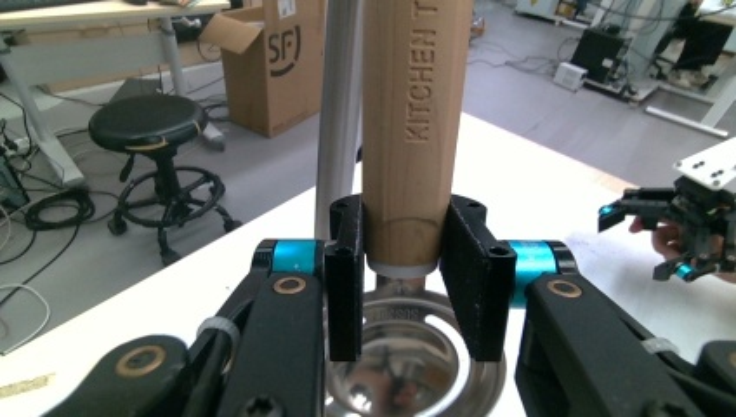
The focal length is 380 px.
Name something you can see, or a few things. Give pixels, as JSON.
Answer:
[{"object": "handle", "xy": [417, 131]}]

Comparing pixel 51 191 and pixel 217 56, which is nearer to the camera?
pixel 51 191

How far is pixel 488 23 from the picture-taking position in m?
4.379

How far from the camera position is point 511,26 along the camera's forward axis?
4394 millimetres

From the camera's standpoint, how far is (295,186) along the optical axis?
1.660 m

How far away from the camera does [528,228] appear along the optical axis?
576 millimetres

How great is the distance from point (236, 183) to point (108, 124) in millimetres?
613

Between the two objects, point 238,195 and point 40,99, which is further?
point 40,99

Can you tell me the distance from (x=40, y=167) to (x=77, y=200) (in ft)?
1.052

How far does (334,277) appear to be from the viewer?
7.4cm

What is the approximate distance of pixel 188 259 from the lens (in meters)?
0.480

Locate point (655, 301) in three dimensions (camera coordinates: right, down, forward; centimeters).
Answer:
(37.8, 12.2, 49.1)

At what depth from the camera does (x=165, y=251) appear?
48.17 inches

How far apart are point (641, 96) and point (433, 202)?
3530 millimetres

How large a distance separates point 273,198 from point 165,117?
1.827 ft

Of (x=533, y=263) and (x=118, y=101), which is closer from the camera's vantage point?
(x=533, y=263)

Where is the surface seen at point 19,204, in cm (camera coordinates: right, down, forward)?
(-128.7, -1.7, 138.2)

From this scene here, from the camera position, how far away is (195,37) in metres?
2.483
